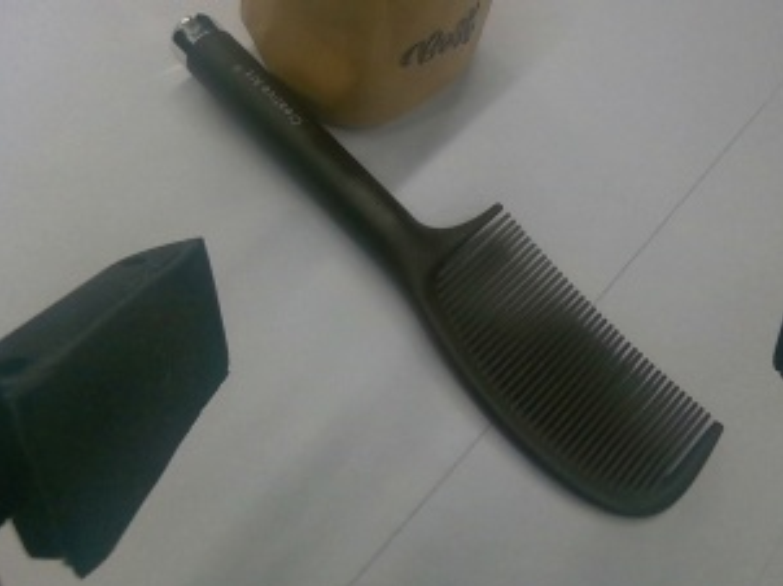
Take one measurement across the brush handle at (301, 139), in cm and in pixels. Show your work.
True size ≈ 1.6 cm
Opposite edges: (282, 159), (317, 124)
Apparent size = √((317 − 282)² + (159 − 124)²) = 49 px
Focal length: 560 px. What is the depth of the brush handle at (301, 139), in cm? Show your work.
Distance = focal length × true size ÷ apparent size = 560 × 1.6 ÷ 49 = 18.3 cm
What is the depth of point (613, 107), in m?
0.23
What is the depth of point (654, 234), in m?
0.21
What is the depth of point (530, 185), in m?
0.21
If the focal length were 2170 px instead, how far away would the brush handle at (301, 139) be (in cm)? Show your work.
Distance = focal length × true size ÷ apparent size = 2170 × 1.6 ÷ 49 = 70.9 cm
